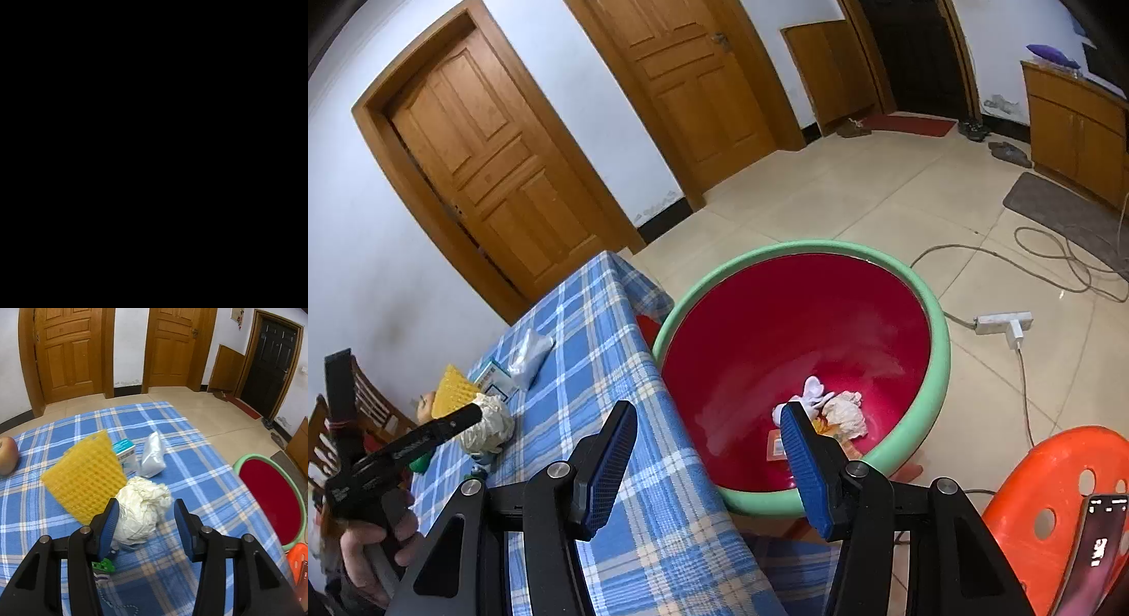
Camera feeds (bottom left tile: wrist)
Operator: Looking at this photo, what's the depth of the crumpled white paper wad near (144, 510)?
Robot: 0.118 meters
Operator: Quick one: depth of the small teal box near (125, 452)?
Robot: 0.168 meters
Operator: what depth is the white plastic pouch near (153, 455) at
Robot: 0.189 meters
